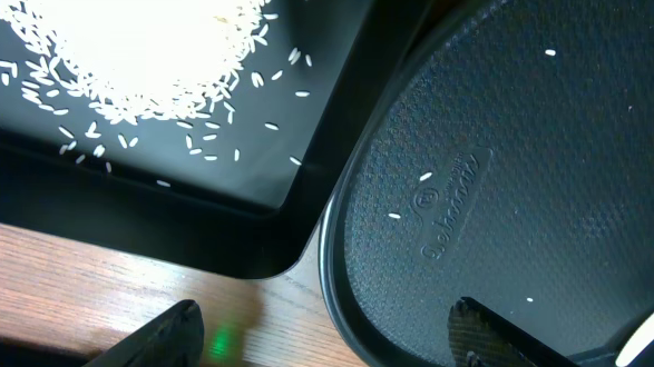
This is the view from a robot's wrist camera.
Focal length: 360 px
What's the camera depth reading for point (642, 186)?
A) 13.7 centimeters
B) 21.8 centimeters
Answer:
B)
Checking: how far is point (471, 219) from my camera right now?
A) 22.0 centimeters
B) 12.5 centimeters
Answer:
A)
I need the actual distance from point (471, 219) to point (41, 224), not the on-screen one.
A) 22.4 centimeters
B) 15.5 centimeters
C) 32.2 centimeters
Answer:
A)
